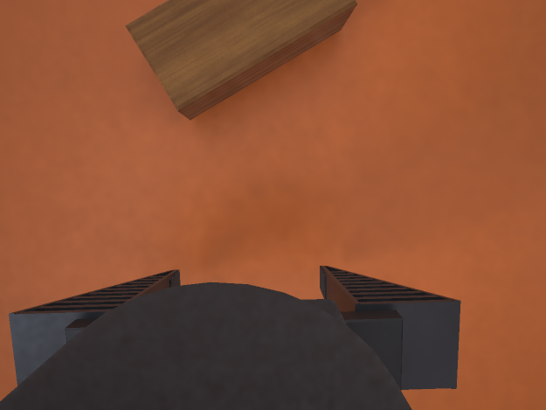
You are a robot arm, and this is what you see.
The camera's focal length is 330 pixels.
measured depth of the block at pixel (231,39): 13 centimeters
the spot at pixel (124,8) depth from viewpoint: 15 centimeters
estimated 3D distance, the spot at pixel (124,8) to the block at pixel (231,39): 6 centimeters
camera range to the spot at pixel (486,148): 17 centimeters
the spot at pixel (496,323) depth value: 18 centimeters
